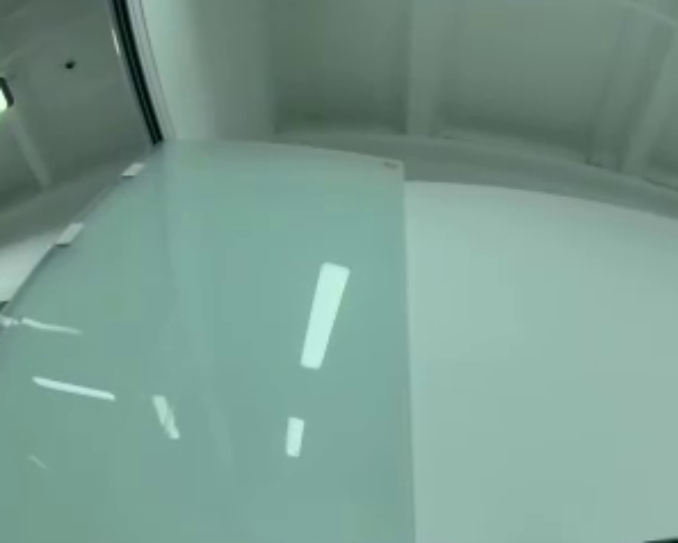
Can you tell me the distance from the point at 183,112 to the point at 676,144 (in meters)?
3.50

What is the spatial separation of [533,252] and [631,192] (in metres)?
2.08

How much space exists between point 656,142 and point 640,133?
0.779 feet

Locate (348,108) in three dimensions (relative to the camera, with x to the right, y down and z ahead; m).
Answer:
(0.031, -1.223, 2.678)

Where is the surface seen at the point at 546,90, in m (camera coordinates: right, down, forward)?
(1.388, -1.435, 2.261)

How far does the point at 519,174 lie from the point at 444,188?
4.180 ft

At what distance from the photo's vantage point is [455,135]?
8.559ft

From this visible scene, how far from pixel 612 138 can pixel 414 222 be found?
2353mm

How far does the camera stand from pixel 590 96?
2.20 m

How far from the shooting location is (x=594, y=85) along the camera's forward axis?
2.14 meters

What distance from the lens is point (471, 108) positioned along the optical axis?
2.46 metres

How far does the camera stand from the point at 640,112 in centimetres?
213.3

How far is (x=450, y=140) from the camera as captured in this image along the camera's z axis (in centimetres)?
253.6

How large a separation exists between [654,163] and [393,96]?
7.455 ft

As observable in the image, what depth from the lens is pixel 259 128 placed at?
2.34 metres

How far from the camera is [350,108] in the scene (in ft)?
8.77

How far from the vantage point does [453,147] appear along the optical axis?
2464mm

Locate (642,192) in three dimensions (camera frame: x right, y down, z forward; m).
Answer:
(2.382, -0.853, 2.257)
